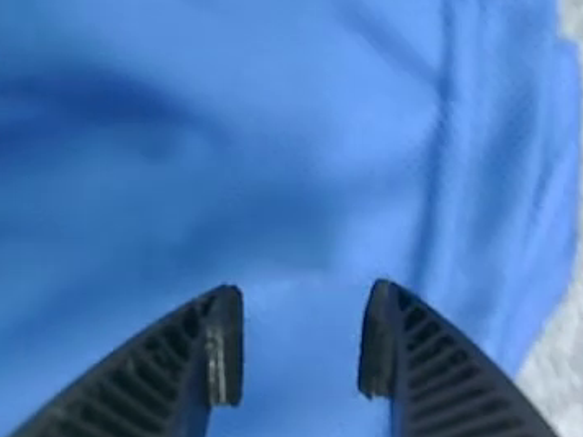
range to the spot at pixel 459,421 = 9.2 centimeters.
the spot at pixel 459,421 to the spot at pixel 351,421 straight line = 6.8 centimeters.
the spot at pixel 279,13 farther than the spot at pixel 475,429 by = 5.0 centimeters.
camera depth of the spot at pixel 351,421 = 15.8 centimeters.
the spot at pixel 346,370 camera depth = 15.6 centimeters.
